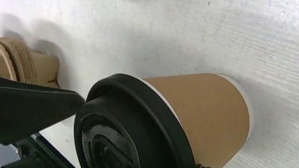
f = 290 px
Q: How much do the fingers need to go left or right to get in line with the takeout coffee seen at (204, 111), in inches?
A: 0.9 in right
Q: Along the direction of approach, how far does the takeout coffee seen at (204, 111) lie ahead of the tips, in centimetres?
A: 2.1 cm
